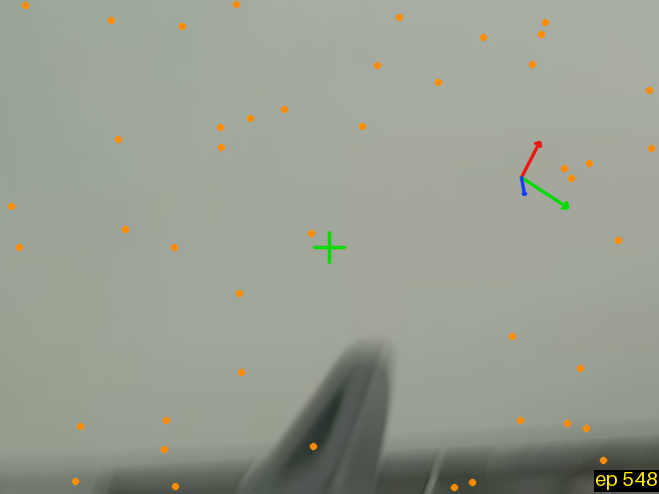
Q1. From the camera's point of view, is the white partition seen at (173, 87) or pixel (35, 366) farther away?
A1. pixel (35, 366)

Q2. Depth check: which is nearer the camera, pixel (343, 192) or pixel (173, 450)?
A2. pixel (343, 192)

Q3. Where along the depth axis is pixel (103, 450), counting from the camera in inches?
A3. approximately 29.7 inches

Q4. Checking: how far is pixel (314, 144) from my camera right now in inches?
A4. approximately 22.8 inches

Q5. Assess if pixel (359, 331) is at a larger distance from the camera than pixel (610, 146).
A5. yes

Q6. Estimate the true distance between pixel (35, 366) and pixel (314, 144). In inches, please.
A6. approximately 12.6 inches

